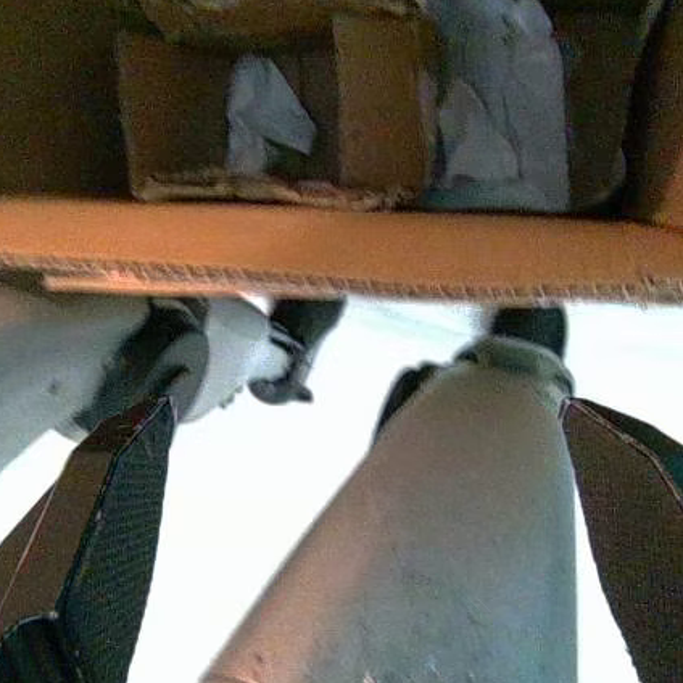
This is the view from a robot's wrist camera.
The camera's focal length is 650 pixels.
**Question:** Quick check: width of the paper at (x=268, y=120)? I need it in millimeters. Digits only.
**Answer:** 57

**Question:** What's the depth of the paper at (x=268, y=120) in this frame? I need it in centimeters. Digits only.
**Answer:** 46.0

